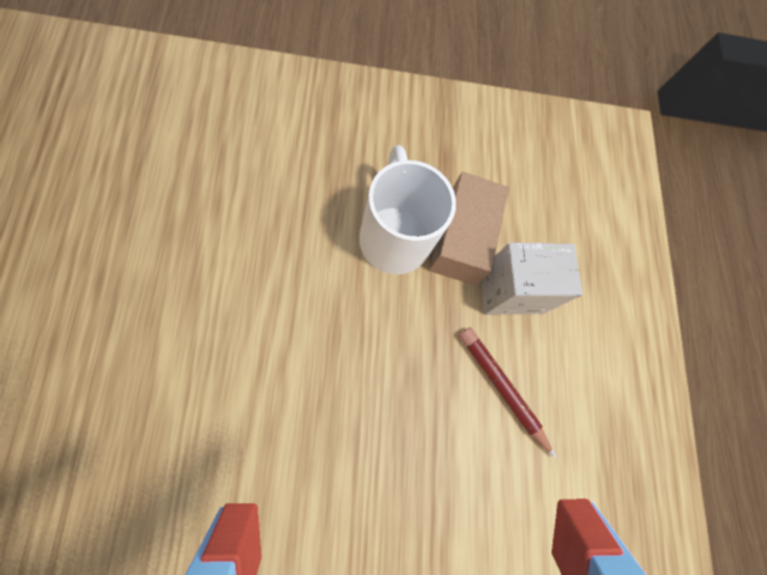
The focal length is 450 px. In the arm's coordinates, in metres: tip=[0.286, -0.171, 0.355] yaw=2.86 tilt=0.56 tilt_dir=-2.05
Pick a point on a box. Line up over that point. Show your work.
Box: pixel (531, 279)
Spot straight below the gripper: (343, 454)
Gap right in the picture ~ 0.163 m
Gap up in the picture ~ 0.152 m
Picture right, in the arm's axes = (cos(yaw), sin(yaw)) = (cos(2.86), sin(2.86)) = (-0.961, 0.278)
Picture up, in the arm's axes = (-sin(yaw), cos(yaw)) = (-0.278, -0.961)
Move = gap right * picture right + gap up * picture up = 0.163 * (-0.961, 0.278) + 0.152 * (-0.278, -0.961) = (-0.199, -0.101) m
Target = tip + move = (0.286, -0.171) + (-0.199, -0.101) = (0.087, -0.272) m
Distance to move = sqrt((-0.199)**2 + (-0.101)**2) = 0.223 m
Lined up before moving (within 0.02 m)? 0.223 >= 0.02, so no
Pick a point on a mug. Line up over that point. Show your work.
Mug: pixel (405, 211)
Spot straight below the gripper: (343, 454)
Gap right in the picture ~ 0.064 m
Gap up in the picture ~ 0.251 m
Picture right, in the arm's axes = (cos(yaw), sin(yaw)) = (cos(2.86), sin(2.86)) = (-0.961, 0.278)
Picture up, in the arm's axes = (-sin(yaw), cos(yaw)) = (-0.278, -0.961)
Move = gap right * picture right + gap up * picture up = 0.064 * (-0.961, 0.278) + 0.251 * (-0.278, -0.961) = (-0.131, -0.223) m
Target = tip + move = (0.286, -0.171) + (-0.131, -0.223) = (0.155, -0.394) m
Distance to move = sqrt((-0.131)**2 + (-0.223)**2) = 0.259 m
Lined up before moving (within 0.02 m)? 0.259 >= 0.02, so no
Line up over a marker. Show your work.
Marker: pixel (505, 387)
Spot straight below the gripper: (343, 454)
Gap right in the picture ~ 0.156 m
Gap up in the picture ~ 0.061 m
Picture right, in the arm's axes = (cos(yaw), sin(yaw)) = (cos(2.86), sin(2.86)) = (-0.961, 0.278)
Picture up, in the arm's axes = (-sin(yaw), cos(yaw)) = (-0.278, -0.961)
Move = gap right * picture right + gap up * picture up = 0.156 * (-0.961, 0.278) + 0.061 * (-0.278, -0.961) = (-0.167, -0.015) m
Target = tip + move = (0.286, -0.171) + (-0.167, -0.015) = (0.119, -0.186) m
Distance to move = sqrt((-0.167)**2 + (-0.015)**2) = 0.168 m
Lined up before moving (within 0.02 m)? 0.168 >= 0.02, so no
